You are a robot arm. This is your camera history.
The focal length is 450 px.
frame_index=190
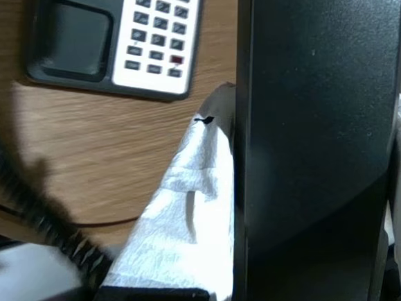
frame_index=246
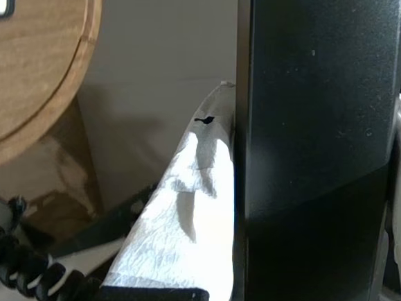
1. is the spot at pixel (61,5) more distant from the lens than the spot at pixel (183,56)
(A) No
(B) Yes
(A) No
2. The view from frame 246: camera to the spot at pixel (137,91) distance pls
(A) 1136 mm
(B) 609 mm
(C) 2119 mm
(A) 1136 mm
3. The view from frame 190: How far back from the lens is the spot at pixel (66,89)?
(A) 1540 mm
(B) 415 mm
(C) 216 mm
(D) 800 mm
(B) 415 mm
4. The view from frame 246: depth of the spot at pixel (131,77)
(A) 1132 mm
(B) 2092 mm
(A) 1132 mm
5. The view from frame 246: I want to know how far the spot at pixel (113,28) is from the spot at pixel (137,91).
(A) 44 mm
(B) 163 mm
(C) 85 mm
(B) 163 mm
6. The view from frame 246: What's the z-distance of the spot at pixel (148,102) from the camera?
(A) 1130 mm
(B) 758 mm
(A) 1130 mm
